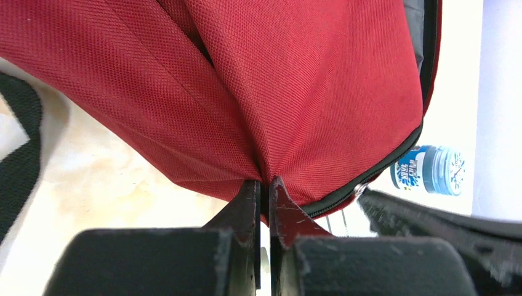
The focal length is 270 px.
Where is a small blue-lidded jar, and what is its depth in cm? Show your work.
Pixel: (428, 172)
Edges: (425, 191), (430, 145)
Size in pixels = √((430 - 425)² + (191 - 145)²) = 46 px
Actual size ≈ 5.9 cm
Depth = focal length × actual size / size in pixels = 270 × 5.9 / 46 = 34.6 cm
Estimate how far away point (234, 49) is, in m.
0.113
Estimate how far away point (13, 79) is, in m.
0.132
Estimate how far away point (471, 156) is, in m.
0.587
